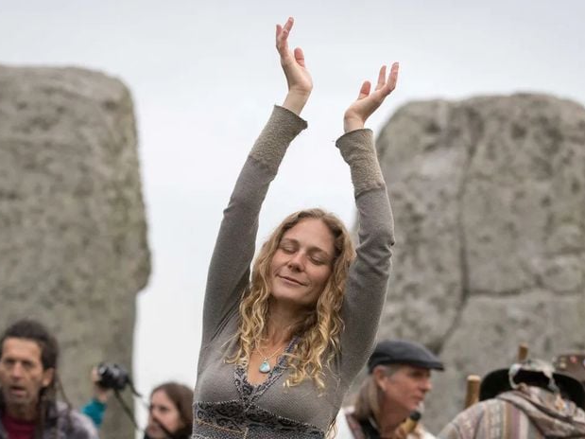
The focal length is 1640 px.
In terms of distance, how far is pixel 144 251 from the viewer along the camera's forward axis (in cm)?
1259

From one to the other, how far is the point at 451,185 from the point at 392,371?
579cm

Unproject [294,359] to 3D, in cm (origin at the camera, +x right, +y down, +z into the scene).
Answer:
(1, 38, 446)

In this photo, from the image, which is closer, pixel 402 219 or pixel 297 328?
pixel 297 328

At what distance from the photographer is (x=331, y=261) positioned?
4.63 m

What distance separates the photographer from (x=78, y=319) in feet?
39.2

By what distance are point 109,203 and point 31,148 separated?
2.33ft

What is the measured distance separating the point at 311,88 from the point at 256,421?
0.96 meters

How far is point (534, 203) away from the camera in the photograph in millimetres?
12289

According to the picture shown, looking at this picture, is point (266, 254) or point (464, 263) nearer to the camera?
point (266, 254)

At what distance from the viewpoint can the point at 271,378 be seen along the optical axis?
4.41 metres

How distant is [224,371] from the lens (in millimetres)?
4449

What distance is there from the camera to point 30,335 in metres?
6.96

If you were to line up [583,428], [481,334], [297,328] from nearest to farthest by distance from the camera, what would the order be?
[297,328] < [583,428] < [481,334]

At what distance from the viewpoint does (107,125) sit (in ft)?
40.7

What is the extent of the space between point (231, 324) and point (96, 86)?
8.21 metres

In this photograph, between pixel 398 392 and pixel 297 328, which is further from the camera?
pixel 398 392

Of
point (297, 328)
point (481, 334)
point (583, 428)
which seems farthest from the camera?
point (481, 334)

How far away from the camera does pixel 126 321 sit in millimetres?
12261

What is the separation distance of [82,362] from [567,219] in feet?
12.2

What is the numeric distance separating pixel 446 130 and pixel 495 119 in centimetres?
44

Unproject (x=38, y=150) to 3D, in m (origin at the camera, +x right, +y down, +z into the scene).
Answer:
(-1.90, -0.51, 12.27)

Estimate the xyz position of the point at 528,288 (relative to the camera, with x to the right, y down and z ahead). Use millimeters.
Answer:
(1735, 503, 12077)
